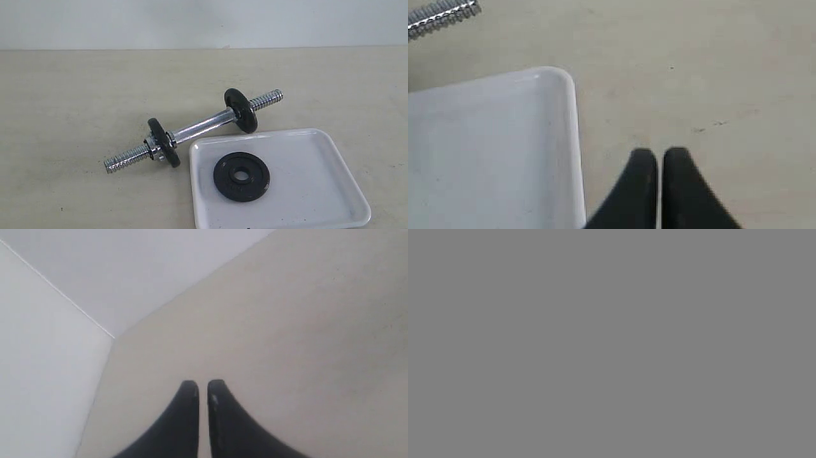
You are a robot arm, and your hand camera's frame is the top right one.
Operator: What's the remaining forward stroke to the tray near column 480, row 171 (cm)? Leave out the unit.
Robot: 19
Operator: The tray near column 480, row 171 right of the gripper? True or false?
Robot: false
